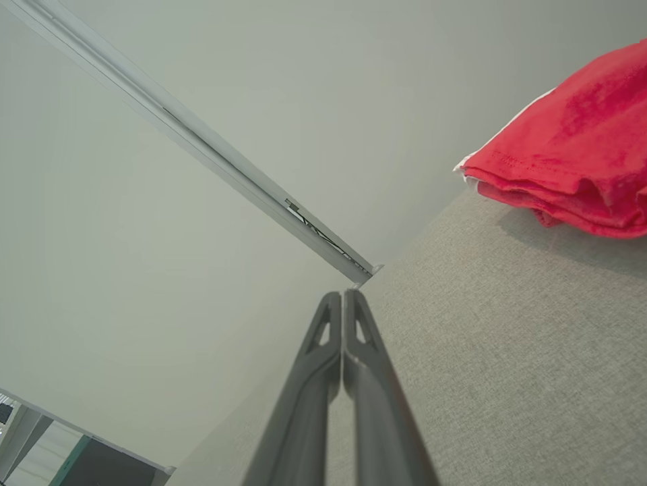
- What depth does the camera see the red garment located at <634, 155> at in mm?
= 164
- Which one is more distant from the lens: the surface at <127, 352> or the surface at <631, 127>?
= surface at <127, 352>
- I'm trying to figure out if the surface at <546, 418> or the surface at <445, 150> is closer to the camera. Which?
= surface at <546, 418>
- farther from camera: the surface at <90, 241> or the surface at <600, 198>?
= surface at <90, 241>
